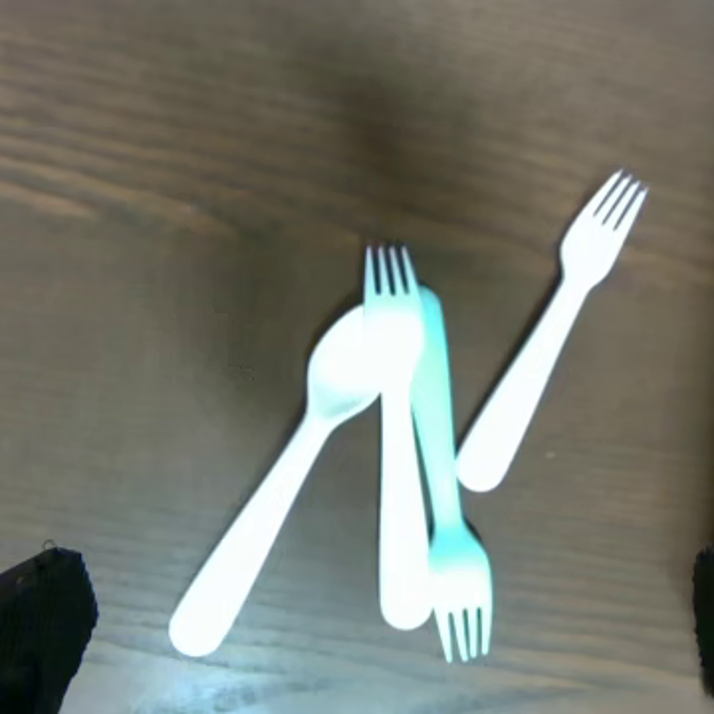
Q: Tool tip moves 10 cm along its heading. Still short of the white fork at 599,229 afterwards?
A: yes
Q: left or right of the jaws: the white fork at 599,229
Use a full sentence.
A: Relative to my fingers, the white fork at 599,229 is on my right.
